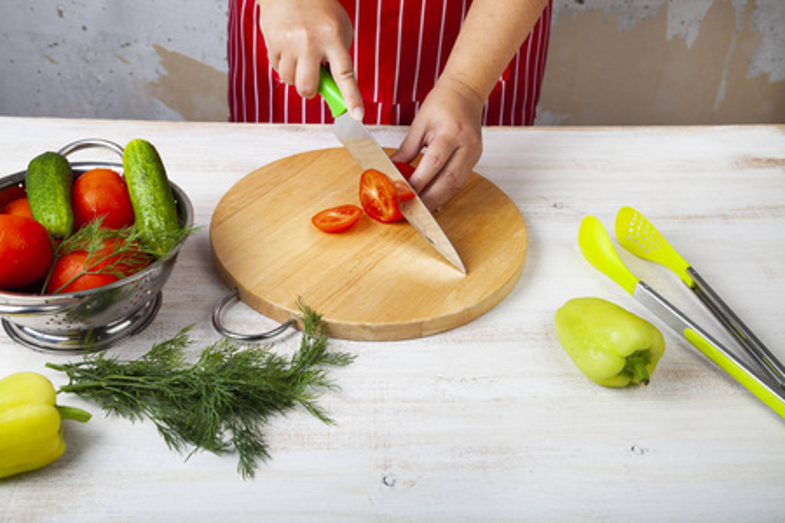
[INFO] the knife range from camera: 1148mm.
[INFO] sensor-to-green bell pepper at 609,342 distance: 964mm.
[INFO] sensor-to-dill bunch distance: 940mm.
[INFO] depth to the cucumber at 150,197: 1004mm.
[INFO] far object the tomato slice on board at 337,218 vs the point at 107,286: The tomato slice on board at 337,218.
